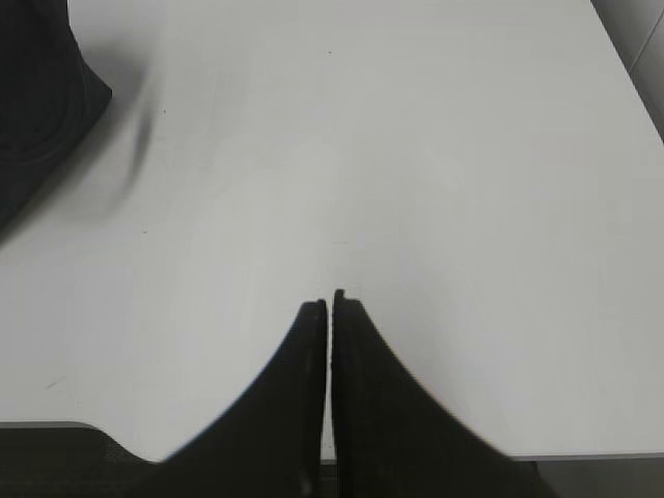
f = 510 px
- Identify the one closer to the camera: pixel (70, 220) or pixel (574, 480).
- Pixel (574, 480).
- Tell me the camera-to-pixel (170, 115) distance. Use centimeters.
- About 47.2 centimetres.
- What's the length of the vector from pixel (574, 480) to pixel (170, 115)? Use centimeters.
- About 42.4 centimetres.
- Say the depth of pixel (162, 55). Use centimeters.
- About 52.0 centimetres.
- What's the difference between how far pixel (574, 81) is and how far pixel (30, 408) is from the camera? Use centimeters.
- About 16.1 centimetres.
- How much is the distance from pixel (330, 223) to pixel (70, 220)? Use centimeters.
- About 20.7 centimetres.
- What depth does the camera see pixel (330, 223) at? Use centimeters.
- About 40.0 centimetres.
